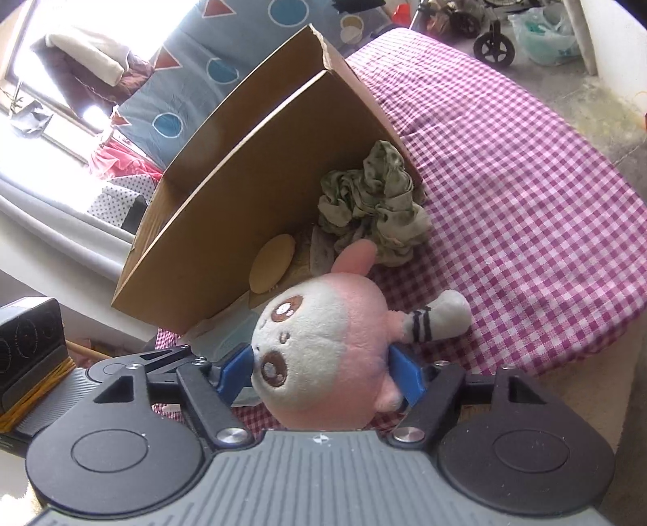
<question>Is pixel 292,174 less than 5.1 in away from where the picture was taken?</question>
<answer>No.</answer>
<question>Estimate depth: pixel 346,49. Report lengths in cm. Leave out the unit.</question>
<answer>135.0</answer>
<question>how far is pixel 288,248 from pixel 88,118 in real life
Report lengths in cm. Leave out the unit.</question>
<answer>267.6</answer>
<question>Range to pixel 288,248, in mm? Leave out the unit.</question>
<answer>220</answer>
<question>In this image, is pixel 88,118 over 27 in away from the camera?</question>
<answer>Yes.</answer>
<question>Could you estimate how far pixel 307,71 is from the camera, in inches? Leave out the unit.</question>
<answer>14.1</answer>
